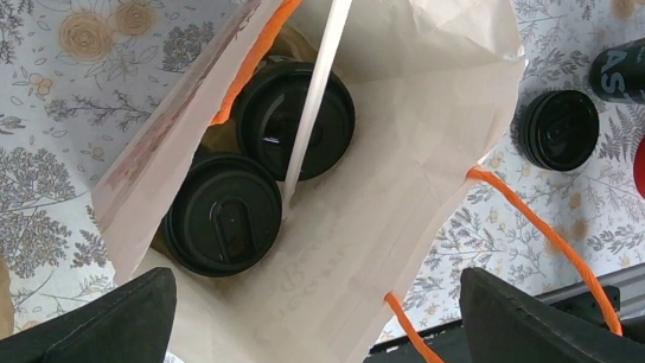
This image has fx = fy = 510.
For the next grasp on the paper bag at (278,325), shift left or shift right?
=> left
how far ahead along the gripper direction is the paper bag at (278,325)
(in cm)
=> 6.0 centimeters
